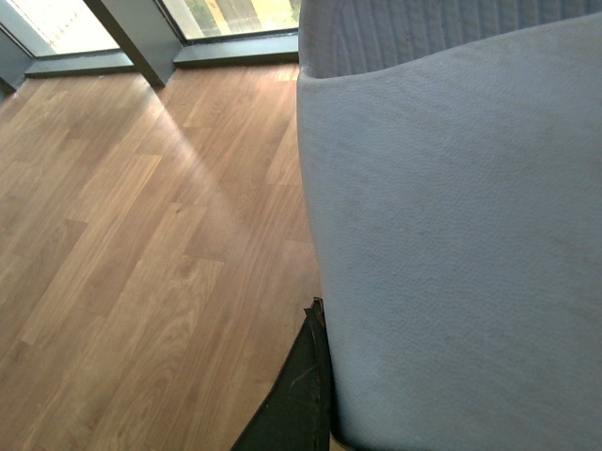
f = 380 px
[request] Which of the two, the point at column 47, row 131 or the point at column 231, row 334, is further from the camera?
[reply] point at column 47, row 131
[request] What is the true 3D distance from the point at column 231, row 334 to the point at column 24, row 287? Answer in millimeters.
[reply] 664
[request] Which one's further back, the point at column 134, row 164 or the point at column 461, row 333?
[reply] point at column 134, row 164
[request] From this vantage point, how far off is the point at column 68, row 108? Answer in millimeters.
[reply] 1382
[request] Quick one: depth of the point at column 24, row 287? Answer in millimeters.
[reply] 970
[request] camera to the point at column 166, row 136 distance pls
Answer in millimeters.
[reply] 1086
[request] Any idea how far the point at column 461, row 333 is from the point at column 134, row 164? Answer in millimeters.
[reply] 1142
